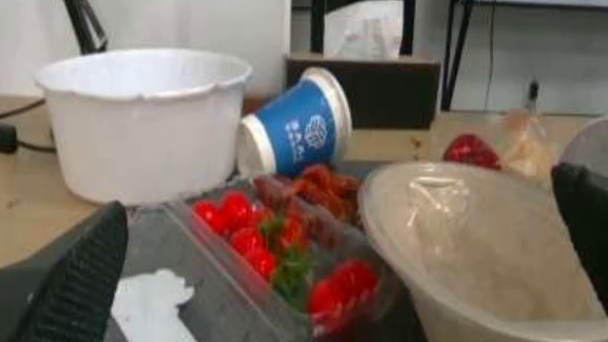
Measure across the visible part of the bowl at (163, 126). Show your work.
Actual size ≈ 17.6 cm
Edges: (53, 129), (238, 124)
Size in the image = sqrt((238 - 53)^2 + (129 - 124)^2) = 185 px
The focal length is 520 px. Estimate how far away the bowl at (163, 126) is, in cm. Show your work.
Depth = focal length * actual size / size in the image = 520 * 17.6 / 185 = 49.5 cm
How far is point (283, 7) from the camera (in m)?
0.778
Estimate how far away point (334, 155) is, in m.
0.574
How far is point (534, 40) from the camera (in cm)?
292.6
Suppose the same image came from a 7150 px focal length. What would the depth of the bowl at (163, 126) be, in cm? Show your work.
Depth = focal length * actual size / size in the image = 7150 * 17.6 / 185 = 680.2 cm
